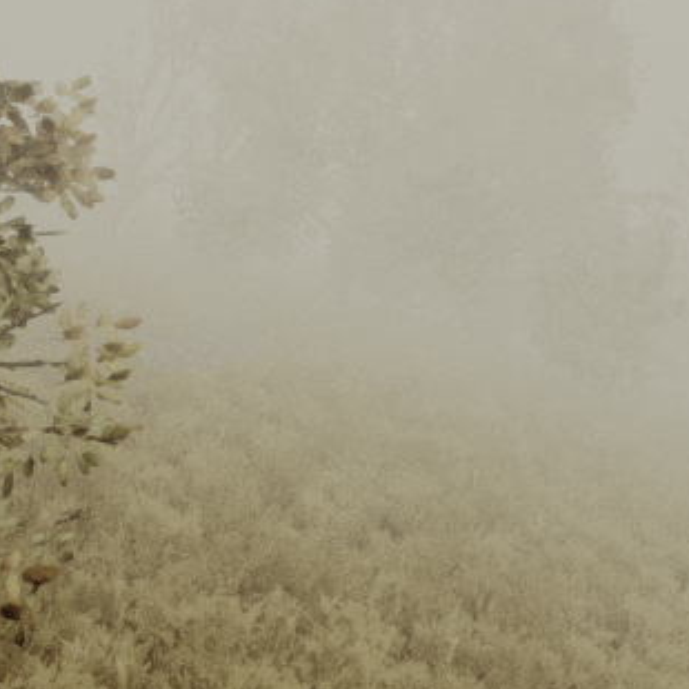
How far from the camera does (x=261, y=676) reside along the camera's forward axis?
4.37 meters

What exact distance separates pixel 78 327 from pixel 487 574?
4838 mm

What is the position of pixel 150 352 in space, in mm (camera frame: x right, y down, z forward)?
(-3784, 153, 13515)

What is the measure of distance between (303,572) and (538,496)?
572 centimetres

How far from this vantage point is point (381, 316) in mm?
25669

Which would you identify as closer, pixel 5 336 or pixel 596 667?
pixel 5 336

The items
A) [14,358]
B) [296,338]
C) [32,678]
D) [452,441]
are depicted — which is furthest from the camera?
[296,338]

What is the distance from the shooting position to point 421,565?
6.63 metres

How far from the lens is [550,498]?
994 cm

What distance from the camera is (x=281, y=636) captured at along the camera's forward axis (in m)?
5.15

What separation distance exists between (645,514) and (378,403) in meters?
4.47

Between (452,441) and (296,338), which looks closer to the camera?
(452,441)

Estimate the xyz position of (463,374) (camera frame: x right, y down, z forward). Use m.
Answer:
(2.97, 0.77, 18.32)

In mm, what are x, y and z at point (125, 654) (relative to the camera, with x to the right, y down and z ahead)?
(-1354, 1908, 4289)

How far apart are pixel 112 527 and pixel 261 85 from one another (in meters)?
19.0

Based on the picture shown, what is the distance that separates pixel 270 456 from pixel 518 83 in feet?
59.2

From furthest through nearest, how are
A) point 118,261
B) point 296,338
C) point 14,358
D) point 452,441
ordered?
1. point 118,261
2. point 296,338
3. point 452,441
4. point 14,358

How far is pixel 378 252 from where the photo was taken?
2444 cm

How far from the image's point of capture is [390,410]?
13.0 m

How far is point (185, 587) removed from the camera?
5398mm

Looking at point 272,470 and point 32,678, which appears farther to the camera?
point 272,470

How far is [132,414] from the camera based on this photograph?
8.97 m

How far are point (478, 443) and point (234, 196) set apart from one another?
15836mm
